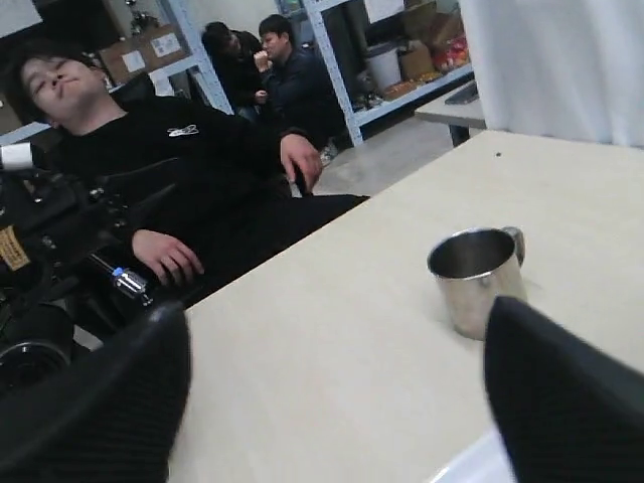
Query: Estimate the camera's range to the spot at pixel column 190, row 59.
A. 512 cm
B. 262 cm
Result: B
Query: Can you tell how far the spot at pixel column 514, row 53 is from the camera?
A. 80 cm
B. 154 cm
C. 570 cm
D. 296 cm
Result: A
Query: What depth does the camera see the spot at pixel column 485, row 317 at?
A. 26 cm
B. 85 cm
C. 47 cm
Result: C
